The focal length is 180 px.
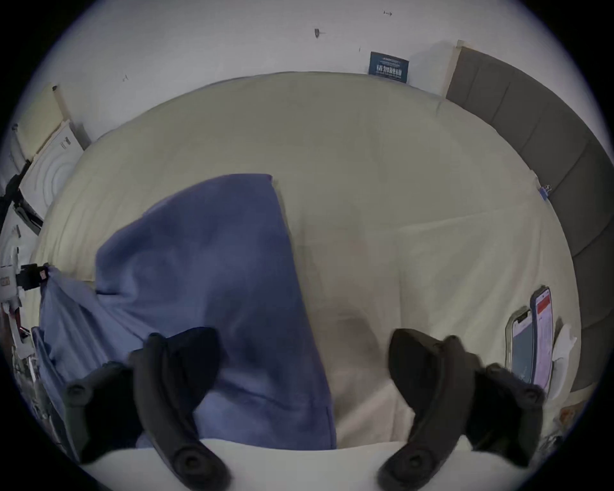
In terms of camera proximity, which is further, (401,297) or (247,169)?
(247,169)

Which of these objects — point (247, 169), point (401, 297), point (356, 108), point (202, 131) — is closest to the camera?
point (401, 297)

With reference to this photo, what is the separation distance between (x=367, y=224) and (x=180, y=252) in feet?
0.474

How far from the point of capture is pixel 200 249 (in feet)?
0.395

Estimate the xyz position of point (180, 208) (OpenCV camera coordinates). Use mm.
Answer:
(-107, -31, 128)

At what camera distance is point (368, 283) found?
0.361 feet

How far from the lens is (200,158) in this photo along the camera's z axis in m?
0.166

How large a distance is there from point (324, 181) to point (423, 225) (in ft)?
0.298

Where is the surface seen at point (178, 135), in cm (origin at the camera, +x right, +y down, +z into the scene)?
(-20.2, -17.3, 20.3)

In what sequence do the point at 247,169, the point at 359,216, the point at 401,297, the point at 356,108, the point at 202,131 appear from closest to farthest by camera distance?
the point at 401,297
the point at 359,216
the point at 247,169
the point at 202,131
the point at 356,108

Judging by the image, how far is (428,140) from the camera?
0.644ft

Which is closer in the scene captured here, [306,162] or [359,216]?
[359,216]

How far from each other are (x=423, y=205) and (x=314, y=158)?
0.362ft

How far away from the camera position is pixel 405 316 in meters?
0.102

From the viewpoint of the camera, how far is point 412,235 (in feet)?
0.412

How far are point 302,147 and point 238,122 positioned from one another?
12.1 cm

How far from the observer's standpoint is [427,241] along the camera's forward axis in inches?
4.86

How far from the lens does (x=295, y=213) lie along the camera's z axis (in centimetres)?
13.2

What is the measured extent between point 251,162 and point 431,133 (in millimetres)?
279

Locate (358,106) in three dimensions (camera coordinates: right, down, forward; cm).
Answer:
(8.7, -23.5, 24.0)

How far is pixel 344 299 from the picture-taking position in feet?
0.354

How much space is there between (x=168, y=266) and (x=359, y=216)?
15.4 centimetres

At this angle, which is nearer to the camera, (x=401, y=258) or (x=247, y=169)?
(x=401, y=258)
